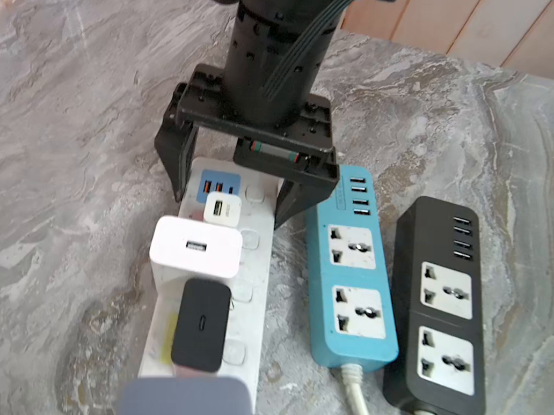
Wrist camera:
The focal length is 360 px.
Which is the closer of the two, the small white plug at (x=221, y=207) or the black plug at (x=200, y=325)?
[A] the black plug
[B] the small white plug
A
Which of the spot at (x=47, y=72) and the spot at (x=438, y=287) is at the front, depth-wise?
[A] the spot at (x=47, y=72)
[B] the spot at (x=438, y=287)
B
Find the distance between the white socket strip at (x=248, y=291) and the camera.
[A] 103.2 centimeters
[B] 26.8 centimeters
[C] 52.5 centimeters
B
